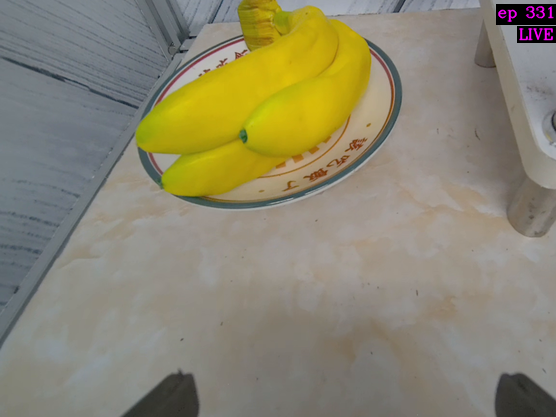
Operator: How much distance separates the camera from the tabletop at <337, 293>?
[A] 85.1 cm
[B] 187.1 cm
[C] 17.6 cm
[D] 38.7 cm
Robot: C
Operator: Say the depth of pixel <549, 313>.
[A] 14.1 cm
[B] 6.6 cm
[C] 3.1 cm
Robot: A
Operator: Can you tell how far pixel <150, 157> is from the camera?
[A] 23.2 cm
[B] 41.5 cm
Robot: A
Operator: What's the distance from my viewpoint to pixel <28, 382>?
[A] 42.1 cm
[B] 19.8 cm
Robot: B
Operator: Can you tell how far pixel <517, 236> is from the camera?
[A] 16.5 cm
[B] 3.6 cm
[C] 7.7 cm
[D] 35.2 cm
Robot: A
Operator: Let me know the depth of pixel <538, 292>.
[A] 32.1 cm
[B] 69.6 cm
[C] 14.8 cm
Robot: C
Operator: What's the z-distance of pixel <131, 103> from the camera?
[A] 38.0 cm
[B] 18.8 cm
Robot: A
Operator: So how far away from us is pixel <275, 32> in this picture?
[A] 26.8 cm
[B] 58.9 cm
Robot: A
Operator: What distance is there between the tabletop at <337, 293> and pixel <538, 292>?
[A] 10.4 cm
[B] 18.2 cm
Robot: A
